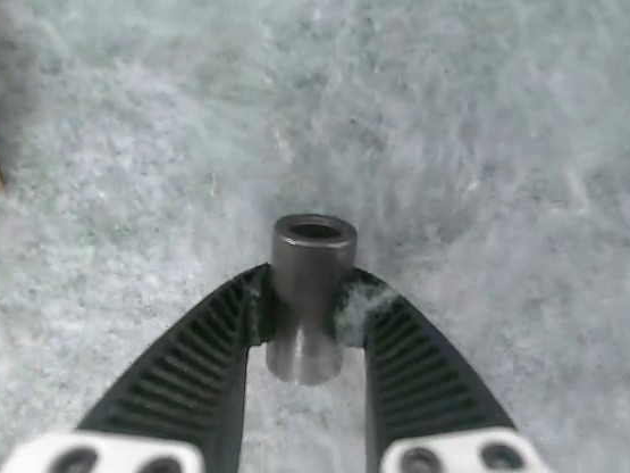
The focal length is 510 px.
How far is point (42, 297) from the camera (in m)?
0.14
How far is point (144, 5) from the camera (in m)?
0.12
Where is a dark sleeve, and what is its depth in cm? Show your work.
Pixel: (312, 257)
Edges: (298, 383), (317, 214)
Apparent size = √((317 - 298)² + (383 - 214)²) = 170 px
Actual size ≈ 3.9 cm
Depth = focal length · actual size / apparent size = 510 · 3.9 / 170 = 11.7 cm
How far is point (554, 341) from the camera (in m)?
0.14
